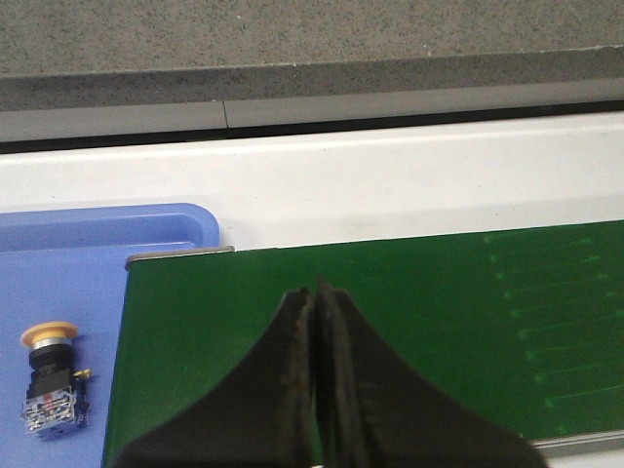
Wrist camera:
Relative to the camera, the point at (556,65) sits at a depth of forty-eight centimetres.
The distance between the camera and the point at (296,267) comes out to thirty-five centimetres.
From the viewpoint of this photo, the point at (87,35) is forty-six centimetres away.
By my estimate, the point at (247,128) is fifty-two centimetres from the camera.
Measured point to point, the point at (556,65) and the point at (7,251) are fifty-four centimetres apart.
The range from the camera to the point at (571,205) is forty-seven centimetres.
